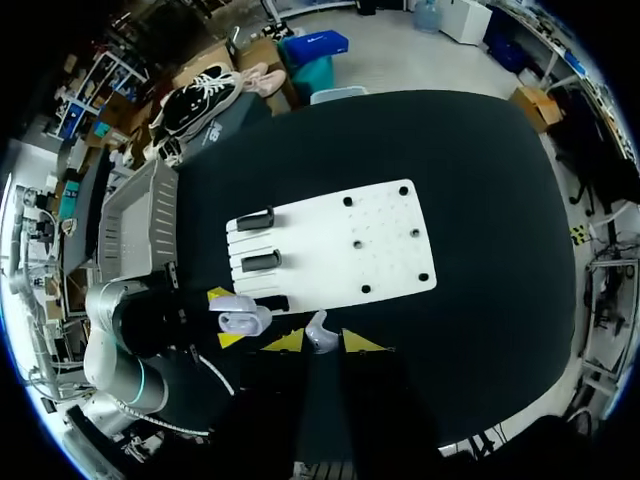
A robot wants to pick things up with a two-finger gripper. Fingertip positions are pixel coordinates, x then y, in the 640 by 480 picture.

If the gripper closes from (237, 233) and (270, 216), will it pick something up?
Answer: No

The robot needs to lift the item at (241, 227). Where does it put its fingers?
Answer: [[259, 209], [262, 237]]

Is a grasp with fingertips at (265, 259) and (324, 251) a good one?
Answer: No

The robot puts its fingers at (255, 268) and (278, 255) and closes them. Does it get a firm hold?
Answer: No

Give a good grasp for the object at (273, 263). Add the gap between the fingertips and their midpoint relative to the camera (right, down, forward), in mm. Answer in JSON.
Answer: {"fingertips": [[264, 248], [268, 276]], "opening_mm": 42, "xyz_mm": [-84, 16, 297]}

